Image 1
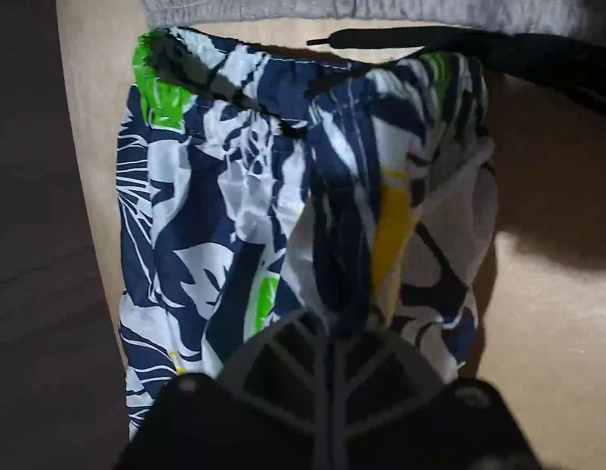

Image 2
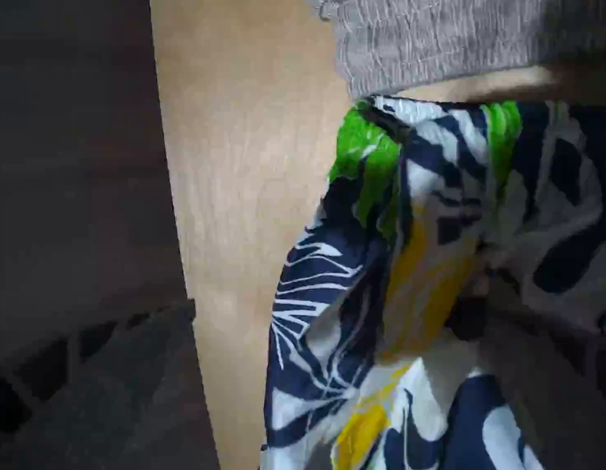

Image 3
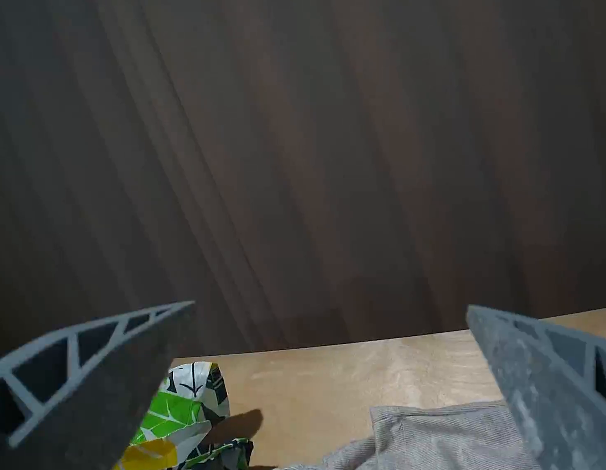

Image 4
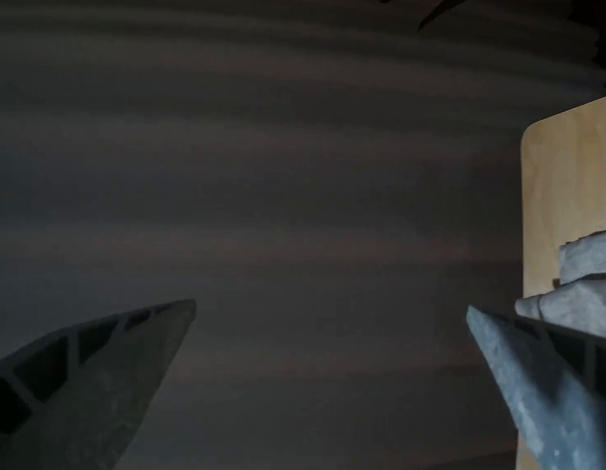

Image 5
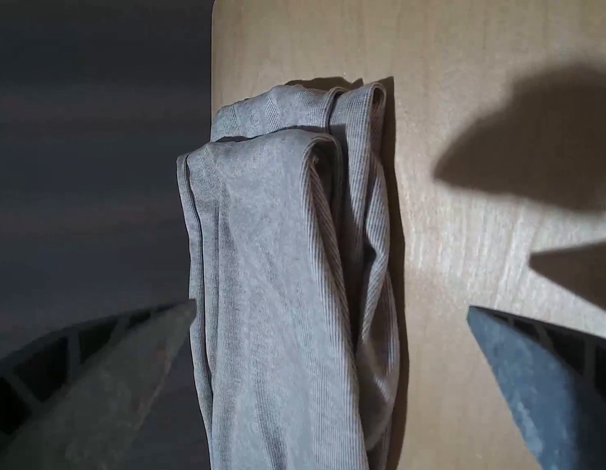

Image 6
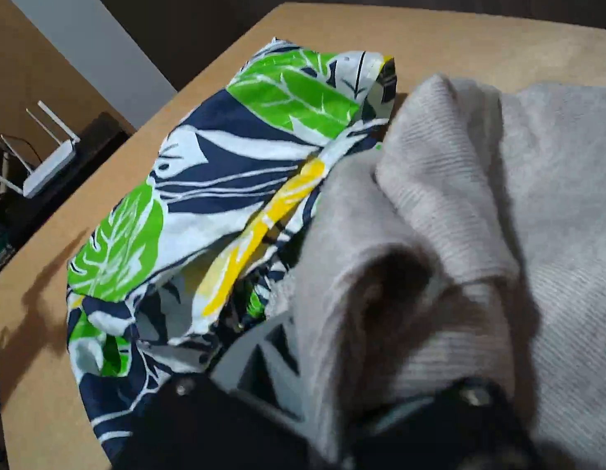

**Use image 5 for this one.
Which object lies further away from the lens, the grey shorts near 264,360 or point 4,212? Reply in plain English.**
Measured from the camera, the farther of the grey shorts near 264,360 and point 4,212 is point 4,212.

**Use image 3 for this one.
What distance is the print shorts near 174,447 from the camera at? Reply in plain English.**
The camera's distance to the print shorts near 174,447 comes out to 35.3 cm.

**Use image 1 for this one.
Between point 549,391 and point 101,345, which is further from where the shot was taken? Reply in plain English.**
Comparing how far point 101,345 and point 549,391 are from the camera, the farther is point 101,345.

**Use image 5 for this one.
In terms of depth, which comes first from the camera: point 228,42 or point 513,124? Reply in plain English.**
Measured from the camera, the closer of point 228,42 and point 513,124 is point 513,124.

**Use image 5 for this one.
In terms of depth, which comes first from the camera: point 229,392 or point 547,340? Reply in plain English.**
Measured from the camera, the closer of point 229,392 and point 547,340 is point 547,340.

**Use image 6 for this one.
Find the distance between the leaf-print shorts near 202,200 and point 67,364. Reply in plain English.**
The direct distance between the leaf-print shorts near 202,200 and point 67,364 works out to 22.2 cm.

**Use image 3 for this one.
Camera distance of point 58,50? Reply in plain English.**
Measured from the camera, point 58,50 is 112.5 cm away.

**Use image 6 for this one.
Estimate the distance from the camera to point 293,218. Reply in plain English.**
The camera's distance to point 293,218 comes out to 23.1 cm.

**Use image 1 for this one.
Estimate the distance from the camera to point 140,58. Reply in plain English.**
Looking through the camera, point 140,58 is about 20.9 cm away.

